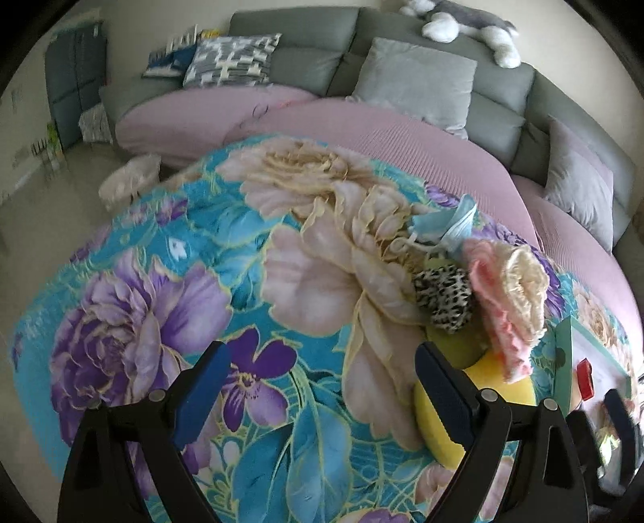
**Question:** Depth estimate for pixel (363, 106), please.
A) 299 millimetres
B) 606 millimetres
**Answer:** B)

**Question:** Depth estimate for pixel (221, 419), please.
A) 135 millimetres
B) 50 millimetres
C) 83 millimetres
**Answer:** A)

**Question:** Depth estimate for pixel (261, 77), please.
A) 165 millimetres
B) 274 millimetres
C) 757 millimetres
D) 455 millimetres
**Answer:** C)

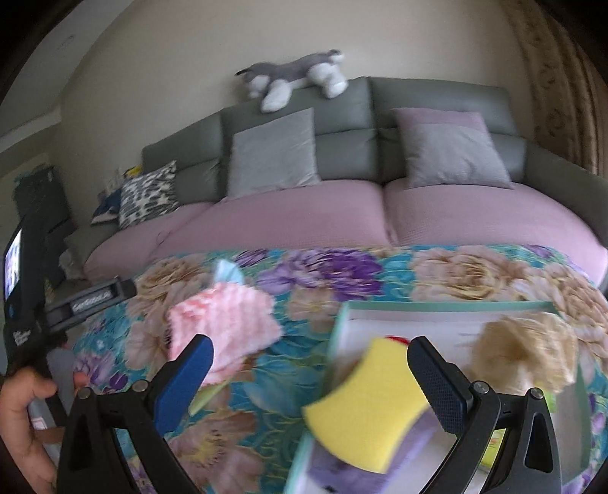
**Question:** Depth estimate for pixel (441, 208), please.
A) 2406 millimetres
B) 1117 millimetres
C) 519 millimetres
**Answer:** C)

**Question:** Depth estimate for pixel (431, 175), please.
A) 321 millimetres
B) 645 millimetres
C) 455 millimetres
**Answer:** B)

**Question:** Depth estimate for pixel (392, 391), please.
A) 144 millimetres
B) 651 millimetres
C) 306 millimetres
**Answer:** A)

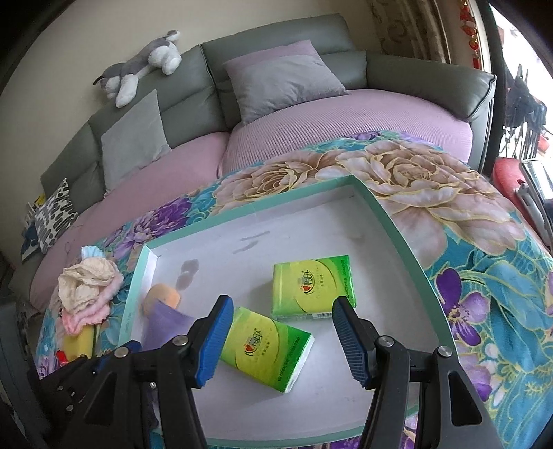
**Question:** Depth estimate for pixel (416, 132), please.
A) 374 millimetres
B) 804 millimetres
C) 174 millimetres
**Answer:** A)

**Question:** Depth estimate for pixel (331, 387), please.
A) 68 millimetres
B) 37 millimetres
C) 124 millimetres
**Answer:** C)

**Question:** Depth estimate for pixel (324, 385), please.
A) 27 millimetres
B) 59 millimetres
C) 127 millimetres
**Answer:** C)

